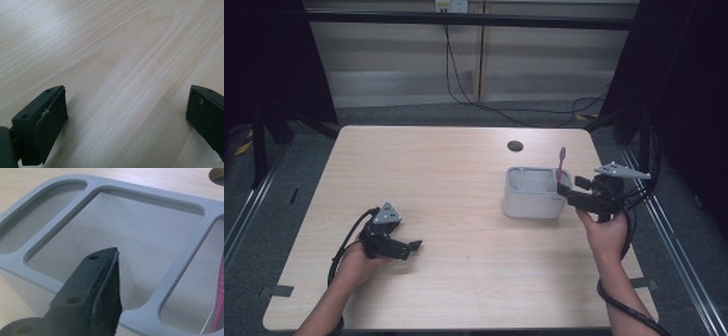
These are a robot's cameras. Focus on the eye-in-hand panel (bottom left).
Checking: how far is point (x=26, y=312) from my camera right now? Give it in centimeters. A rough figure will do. 29 centimeters
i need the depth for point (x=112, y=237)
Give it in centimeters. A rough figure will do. 23 centimeters
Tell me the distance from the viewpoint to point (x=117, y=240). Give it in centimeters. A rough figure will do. 23 centimeters
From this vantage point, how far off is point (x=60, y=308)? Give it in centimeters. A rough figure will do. 7 centimeters
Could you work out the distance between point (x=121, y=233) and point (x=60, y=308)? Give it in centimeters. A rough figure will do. 15 centimeters
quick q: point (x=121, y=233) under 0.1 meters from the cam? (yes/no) No
